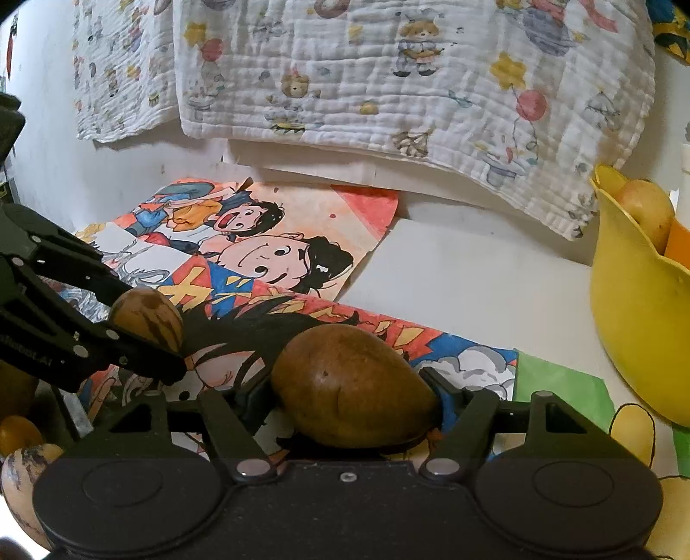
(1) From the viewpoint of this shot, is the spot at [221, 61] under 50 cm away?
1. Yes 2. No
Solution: 1
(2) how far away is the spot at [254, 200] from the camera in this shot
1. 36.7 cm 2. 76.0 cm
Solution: 1
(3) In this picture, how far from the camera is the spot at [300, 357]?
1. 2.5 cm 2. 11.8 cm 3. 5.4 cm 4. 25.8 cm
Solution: 2
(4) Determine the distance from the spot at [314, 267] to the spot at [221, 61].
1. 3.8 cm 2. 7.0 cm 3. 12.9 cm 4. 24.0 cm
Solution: 4
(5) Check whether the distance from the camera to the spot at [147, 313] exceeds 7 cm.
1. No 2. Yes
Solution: 2
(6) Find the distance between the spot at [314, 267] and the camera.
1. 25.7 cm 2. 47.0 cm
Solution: 1
